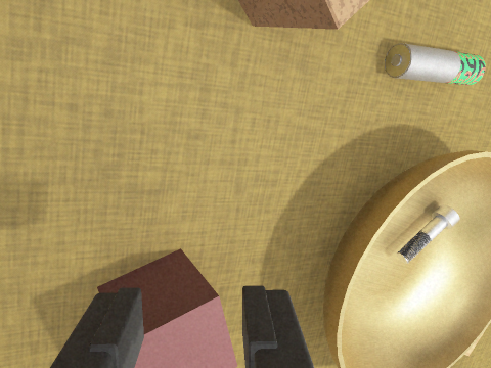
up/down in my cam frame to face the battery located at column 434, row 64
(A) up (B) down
A
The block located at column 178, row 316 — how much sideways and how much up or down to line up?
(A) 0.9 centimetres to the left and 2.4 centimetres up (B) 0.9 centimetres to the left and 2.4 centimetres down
B
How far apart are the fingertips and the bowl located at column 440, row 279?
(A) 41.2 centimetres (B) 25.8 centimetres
B
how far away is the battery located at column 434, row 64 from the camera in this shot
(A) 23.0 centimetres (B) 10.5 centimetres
A
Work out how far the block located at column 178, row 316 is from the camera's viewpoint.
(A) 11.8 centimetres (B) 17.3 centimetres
B
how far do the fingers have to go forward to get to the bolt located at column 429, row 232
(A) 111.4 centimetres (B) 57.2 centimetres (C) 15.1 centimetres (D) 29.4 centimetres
C
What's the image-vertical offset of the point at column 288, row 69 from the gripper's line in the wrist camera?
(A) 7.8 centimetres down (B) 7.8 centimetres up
B
